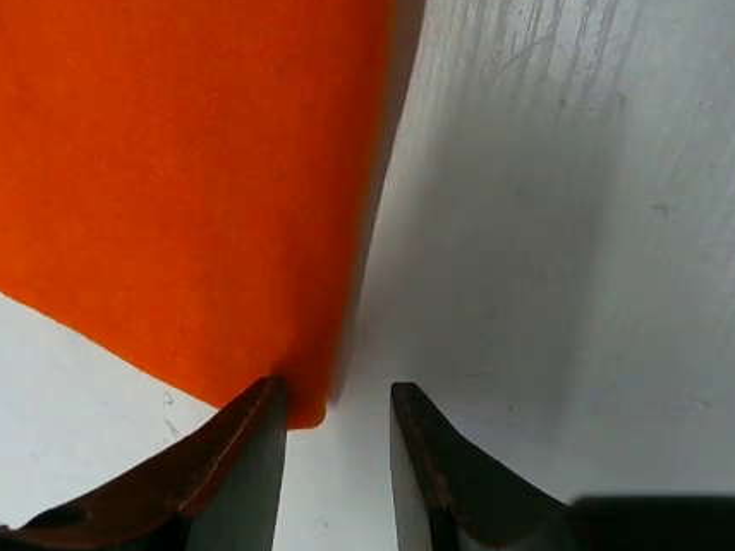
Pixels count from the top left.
1. Along the approach axis only, how far from the fingertips to the orange cloth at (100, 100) (mm)? No need to be exact.
46
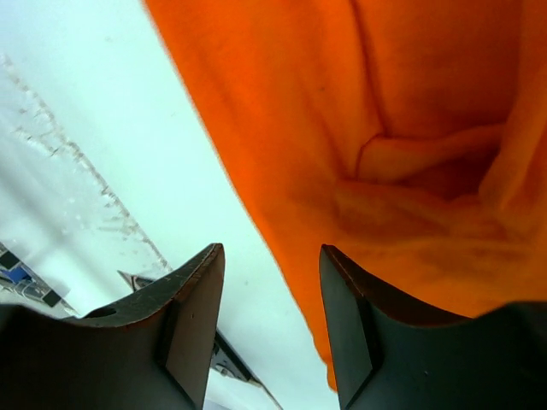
2. Along the approach axis only, how far from the fingertips to the orange cloth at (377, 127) (mm)? No need to be exact.
26
